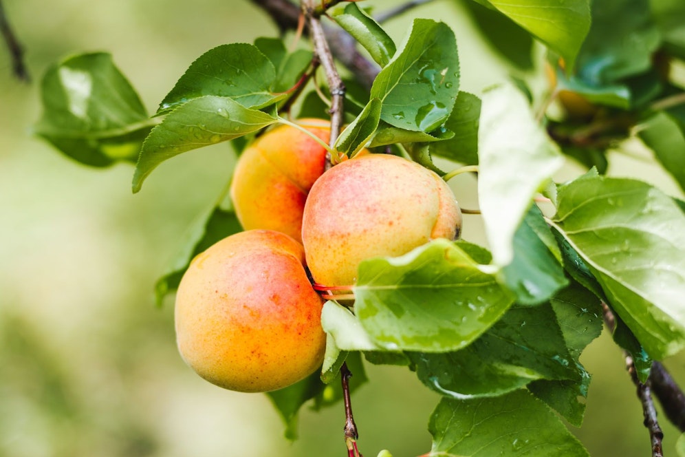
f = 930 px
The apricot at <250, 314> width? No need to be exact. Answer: 2in, roughly.
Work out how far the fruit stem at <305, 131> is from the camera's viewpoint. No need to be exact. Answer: Approximately 12in.
